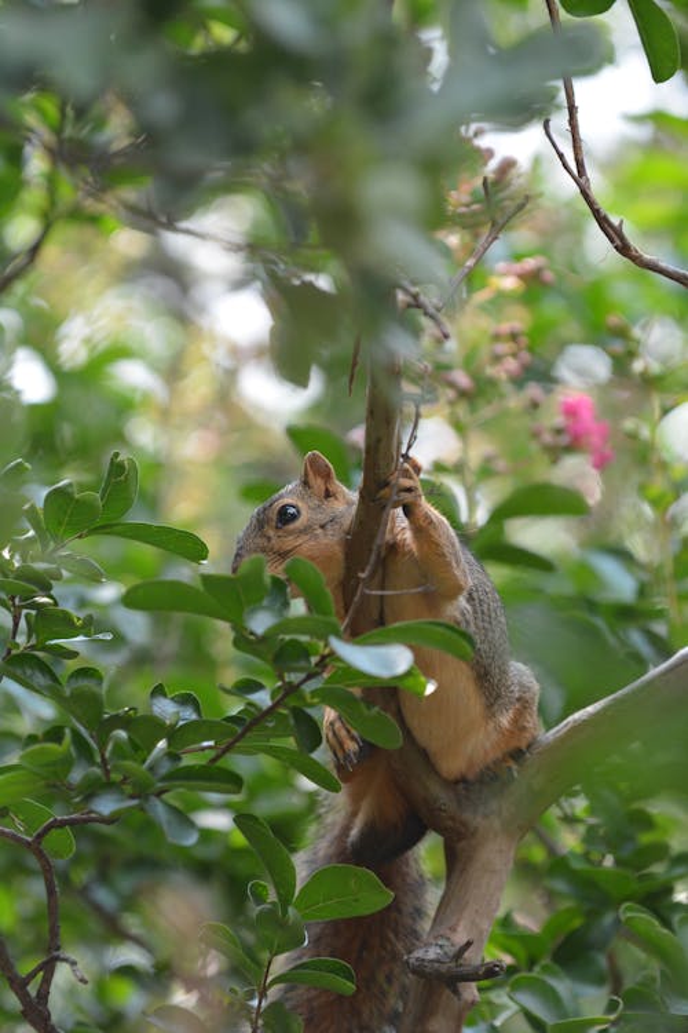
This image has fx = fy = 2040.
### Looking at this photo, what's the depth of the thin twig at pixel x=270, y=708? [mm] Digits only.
878

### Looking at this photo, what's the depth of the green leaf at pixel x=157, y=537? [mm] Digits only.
941

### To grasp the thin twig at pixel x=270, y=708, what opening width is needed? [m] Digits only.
0.003

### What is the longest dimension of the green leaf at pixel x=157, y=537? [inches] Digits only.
2.1

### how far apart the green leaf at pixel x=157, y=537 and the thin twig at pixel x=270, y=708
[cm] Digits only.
11.1

